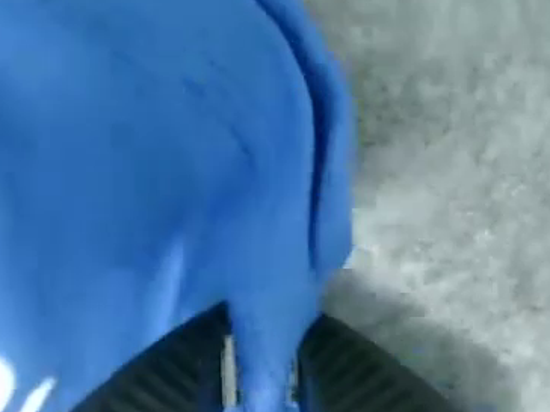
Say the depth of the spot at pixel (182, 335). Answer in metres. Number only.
0.118
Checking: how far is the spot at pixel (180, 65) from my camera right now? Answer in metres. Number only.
0.117
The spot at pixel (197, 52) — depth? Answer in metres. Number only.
0.116
